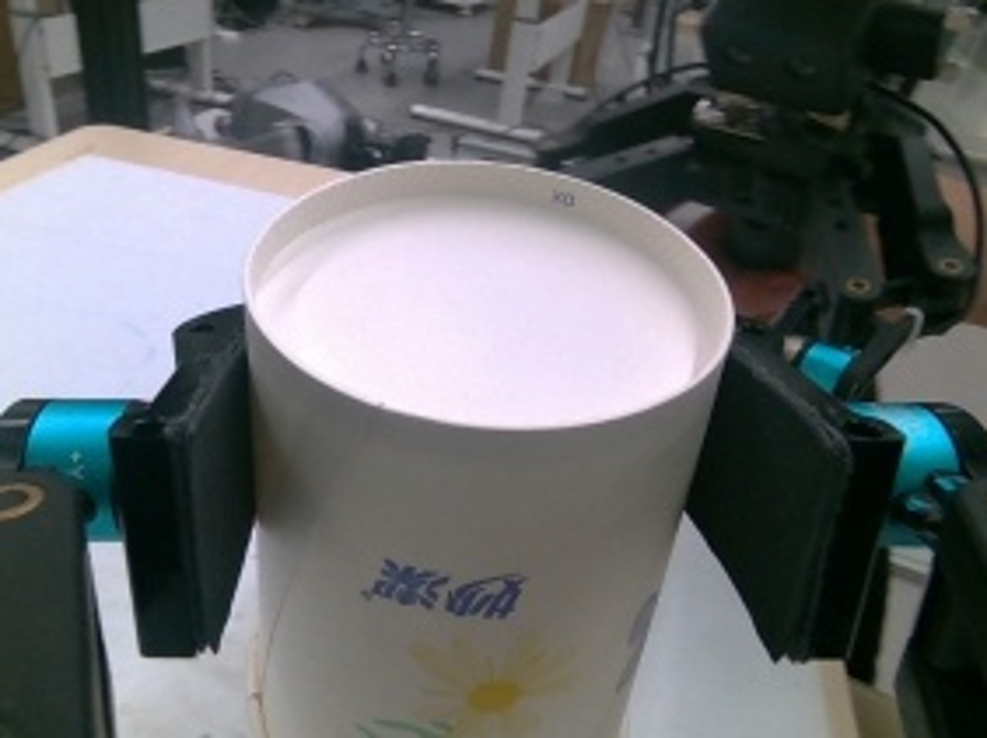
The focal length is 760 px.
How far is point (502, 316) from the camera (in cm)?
8.8
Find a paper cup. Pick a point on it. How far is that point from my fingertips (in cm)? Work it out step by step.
Where the fingertips would meet: pixel (464, 402), depth ≈ 11.4 cm
Paper cup: pixel (495, 316), depth ≈ 8.8 cm
Ahead = object depth − fingertip depth = 8.8 − 11.4 = -2.6 cm
Right of the fingertips ≈ 0.1 cm
Down from the fingertips ≈ -1.2 cm
Total distance = √(ahead² + right² + down²) = √((-2.6)² + 0.1² + (-1.2)²) = 2.9 cm
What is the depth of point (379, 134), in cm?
205.0
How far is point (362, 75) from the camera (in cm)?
316.7
